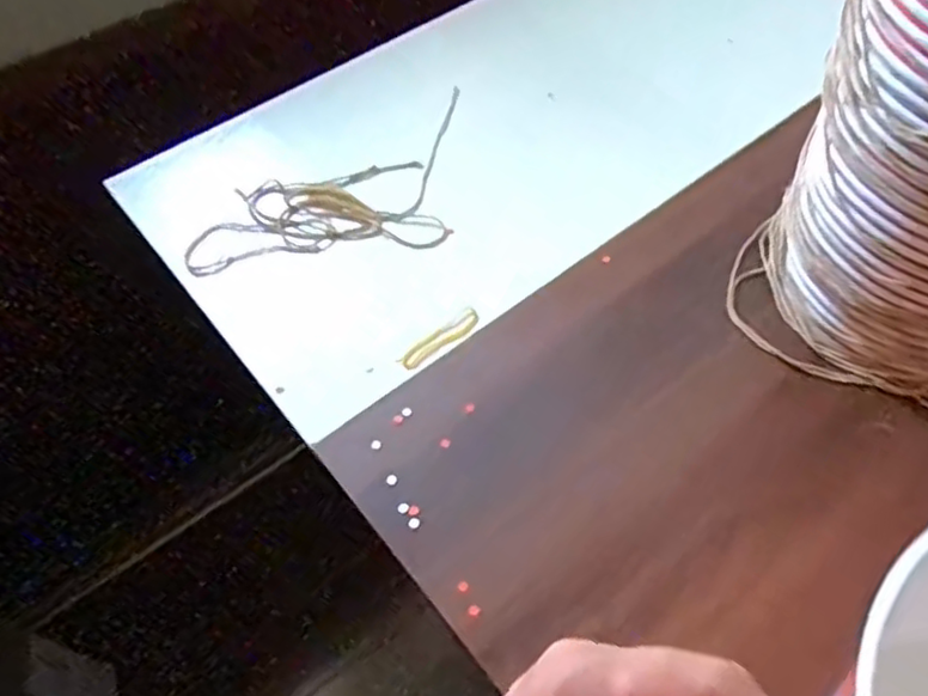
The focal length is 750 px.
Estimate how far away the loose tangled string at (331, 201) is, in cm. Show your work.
Endpoints: (183, 258), (447, 131)
True size ≈ 20.7 cm
Size in the image = √((447 − 183)² + (258 − 131)²) = 293 px
Depth = focal length × true size ÷ size in the image = 750 × 20.7 ÷ 293 = 53.0 cm
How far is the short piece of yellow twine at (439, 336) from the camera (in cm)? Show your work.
Endpoints: (401, 366), (478, 314)
True size ≈ 5.5 cm
Size in the image = √((478 − 401)² + (366 − 314)²) = 93 px
Depth = focal length × true size ÷ size in the image = 750 × 5.5 ÷ 93 = 44.4 cm
